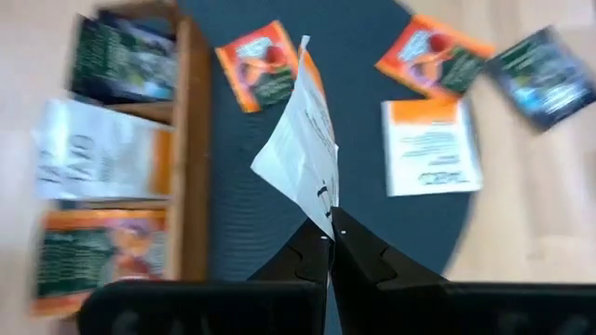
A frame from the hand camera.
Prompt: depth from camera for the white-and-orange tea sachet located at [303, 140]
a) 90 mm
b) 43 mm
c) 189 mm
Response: a)

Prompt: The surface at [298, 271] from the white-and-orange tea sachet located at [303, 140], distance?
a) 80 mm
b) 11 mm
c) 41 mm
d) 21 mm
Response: c)

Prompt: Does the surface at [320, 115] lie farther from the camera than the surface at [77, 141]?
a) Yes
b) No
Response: b)

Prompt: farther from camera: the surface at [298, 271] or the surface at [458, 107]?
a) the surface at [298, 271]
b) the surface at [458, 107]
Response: b)

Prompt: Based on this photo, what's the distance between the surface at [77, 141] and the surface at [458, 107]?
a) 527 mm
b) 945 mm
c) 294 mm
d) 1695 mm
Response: c)

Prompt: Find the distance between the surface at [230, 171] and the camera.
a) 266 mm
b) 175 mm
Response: a)

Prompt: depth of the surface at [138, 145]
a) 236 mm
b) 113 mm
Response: a)

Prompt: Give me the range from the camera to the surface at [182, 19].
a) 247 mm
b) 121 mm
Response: a)

